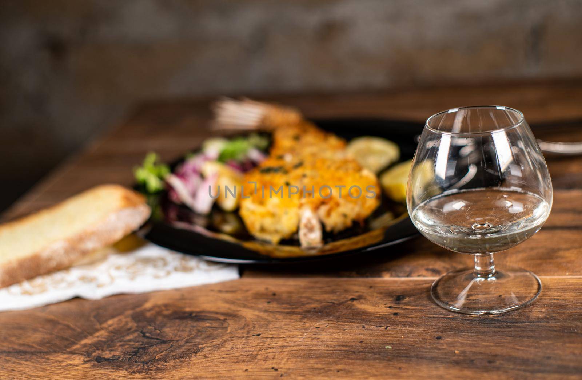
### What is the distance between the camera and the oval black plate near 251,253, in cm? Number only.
68.5

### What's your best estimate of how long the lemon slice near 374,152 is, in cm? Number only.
5.5

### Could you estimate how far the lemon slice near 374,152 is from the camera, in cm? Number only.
88.0

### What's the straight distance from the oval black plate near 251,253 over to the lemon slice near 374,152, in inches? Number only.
9.6

